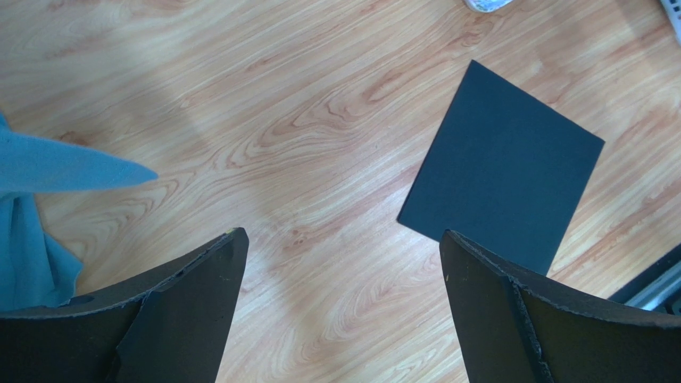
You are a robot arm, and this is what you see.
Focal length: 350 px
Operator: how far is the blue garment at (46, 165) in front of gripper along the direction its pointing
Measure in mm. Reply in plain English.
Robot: Still 32 mm.
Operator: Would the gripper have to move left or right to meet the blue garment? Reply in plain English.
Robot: Left!
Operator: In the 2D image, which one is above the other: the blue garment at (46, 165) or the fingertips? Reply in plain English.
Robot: The blue garment at (46, 165) appears above the fingertips in the 2D image.
